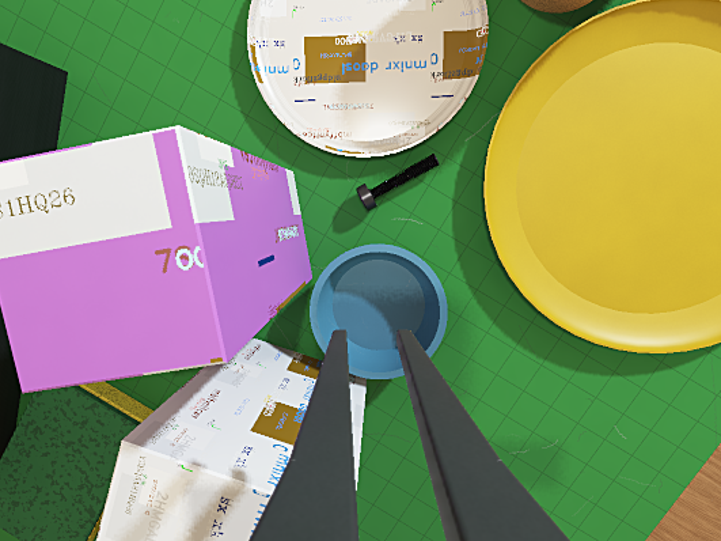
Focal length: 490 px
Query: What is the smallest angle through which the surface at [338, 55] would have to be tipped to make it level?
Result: about 0 degrees
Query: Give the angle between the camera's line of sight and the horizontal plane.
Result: about 82 degrees
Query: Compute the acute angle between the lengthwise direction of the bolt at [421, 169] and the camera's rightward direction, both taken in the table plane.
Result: about 28 degrees
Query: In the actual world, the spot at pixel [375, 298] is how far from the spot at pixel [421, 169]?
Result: about 7.9 cm
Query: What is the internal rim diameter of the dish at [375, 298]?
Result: about 6.8 cm
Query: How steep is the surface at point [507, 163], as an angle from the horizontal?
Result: about 21 degrees
